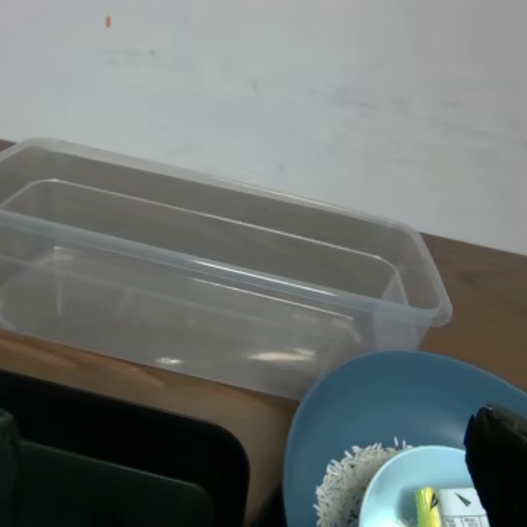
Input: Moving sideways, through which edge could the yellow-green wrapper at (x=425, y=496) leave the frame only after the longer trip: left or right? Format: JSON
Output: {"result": "left"}
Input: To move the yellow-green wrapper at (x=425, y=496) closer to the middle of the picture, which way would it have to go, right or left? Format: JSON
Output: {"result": "left"}
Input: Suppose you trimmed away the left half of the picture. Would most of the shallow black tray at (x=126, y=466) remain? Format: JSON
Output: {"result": "no"}
